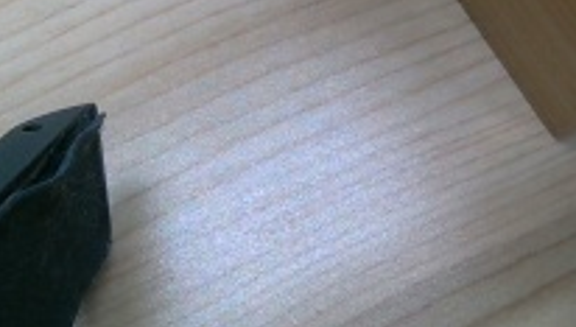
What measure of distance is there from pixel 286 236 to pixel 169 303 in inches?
0.85

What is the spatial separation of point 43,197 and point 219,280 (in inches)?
1.44

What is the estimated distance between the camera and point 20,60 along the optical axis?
11.6cm

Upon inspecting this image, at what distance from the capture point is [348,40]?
11.6 centimetres

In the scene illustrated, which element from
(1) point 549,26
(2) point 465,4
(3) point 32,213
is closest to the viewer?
(3) point 32,213

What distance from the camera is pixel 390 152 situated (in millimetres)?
107

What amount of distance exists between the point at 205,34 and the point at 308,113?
0.026 metres

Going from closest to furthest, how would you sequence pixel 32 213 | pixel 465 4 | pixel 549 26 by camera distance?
pixel 32 213 < pixel 549 26 < pixel 465 4

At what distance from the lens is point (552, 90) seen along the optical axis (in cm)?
10.1

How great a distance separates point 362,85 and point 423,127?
14 millimetres

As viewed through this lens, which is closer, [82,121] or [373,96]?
[82,121]

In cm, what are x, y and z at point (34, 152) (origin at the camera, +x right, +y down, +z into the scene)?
(-3.1, -0.1, 7.5)

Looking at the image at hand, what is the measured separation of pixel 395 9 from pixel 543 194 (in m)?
0.045

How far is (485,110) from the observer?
0.360ft

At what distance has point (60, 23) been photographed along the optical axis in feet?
0.391

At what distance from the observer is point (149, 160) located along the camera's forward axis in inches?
4.26

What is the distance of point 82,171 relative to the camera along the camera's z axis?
8.2cm

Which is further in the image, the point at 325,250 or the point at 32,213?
the point at 325,250

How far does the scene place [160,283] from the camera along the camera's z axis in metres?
0.100

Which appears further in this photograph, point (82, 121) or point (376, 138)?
point (376, 138)

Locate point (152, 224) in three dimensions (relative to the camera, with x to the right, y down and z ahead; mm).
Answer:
(-23, 10, 104)

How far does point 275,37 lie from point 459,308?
0.195ft

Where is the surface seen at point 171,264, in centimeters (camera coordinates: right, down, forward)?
(-1.9, 1.6, 10.1)
